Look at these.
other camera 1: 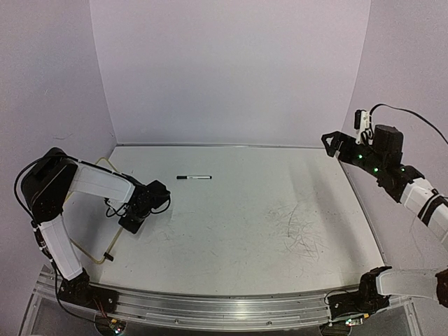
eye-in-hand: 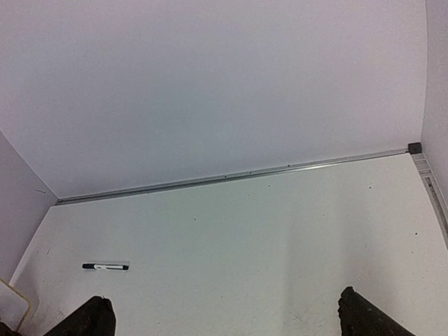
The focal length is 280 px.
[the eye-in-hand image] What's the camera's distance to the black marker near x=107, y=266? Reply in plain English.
It's 0.551m away.

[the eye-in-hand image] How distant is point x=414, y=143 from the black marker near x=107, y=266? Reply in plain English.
Around 0.729m, point to point.

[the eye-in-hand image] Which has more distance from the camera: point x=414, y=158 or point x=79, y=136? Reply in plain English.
I'd go with point x=79, y=136.

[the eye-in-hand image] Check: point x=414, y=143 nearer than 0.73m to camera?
Yep

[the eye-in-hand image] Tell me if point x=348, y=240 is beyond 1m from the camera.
Nope

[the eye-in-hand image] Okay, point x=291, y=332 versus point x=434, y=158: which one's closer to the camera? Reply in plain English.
Point x=291, y=332, it seems.

